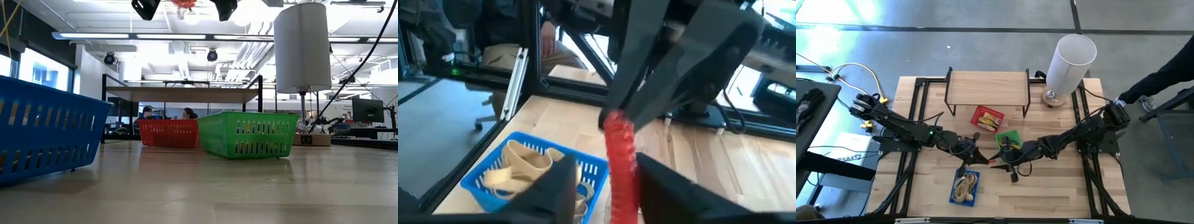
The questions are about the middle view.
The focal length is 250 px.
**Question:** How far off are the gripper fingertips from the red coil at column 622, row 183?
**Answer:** Approximately 19 mm.

